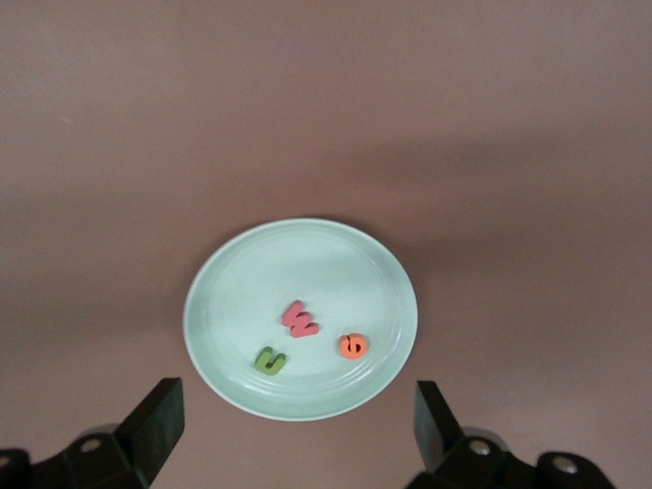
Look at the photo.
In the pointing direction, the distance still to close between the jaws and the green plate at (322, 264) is 7 inches.
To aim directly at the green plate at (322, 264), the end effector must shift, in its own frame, up.
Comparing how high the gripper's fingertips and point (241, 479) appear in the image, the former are higher.
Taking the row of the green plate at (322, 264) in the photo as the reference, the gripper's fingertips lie below it.
